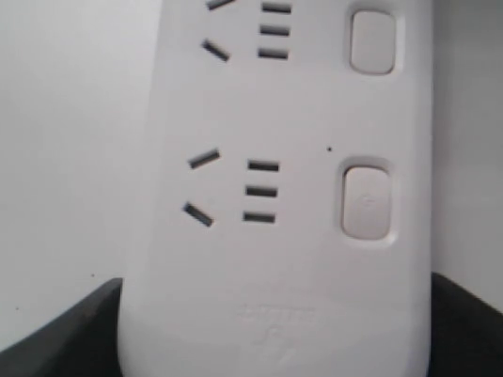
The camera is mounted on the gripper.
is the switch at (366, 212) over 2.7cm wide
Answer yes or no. No
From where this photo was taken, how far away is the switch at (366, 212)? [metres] 0.109m
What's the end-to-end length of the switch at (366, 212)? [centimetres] 1.7cm
